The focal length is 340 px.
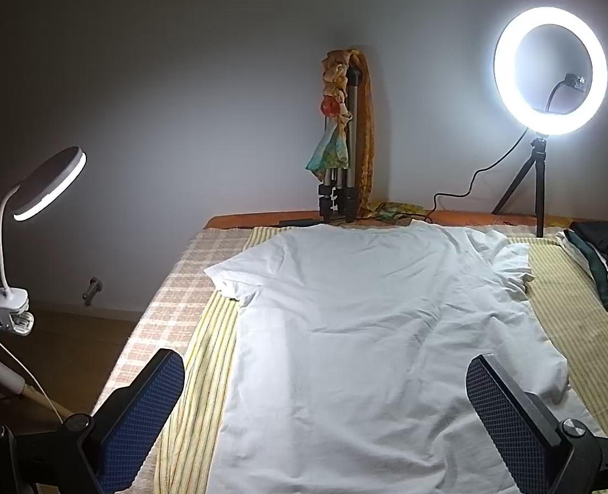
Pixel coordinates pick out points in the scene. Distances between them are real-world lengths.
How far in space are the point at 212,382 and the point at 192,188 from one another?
49.7 centimetres

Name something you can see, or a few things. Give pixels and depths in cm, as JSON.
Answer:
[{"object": "white T-shirt", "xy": [374, 356], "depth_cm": 36.9}, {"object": "clip lamp", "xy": [41, 190], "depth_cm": 23.7}]

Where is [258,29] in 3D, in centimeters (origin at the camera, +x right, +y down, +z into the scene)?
(-9.1, -41.6, 55.1)

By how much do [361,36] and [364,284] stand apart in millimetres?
452

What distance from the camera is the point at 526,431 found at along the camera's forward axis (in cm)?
6.1

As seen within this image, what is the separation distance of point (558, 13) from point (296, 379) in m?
0.723

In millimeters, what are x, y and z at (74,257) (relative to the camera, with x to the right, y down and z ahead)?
(-730, 33, 898)

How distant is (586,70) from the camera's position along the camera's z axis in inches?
17.08

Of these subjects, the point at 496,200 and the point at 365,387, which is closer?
the point at 365,387

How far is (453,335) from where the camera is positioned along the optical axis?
381mm

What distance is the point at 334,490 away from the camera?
0.778 feet

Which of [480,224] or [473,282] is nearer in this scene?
[473,282]

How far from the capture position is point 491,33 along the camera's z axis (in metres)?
0.489

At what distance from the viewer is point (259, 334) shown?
413 millimetres

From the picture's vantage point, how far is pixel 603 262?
408 mm

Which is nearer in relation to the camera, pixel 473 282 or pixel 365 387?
pixel 365 387

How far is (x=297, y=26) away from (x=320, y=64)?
9.0 cm

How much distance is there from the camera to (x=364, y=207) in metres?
0.677
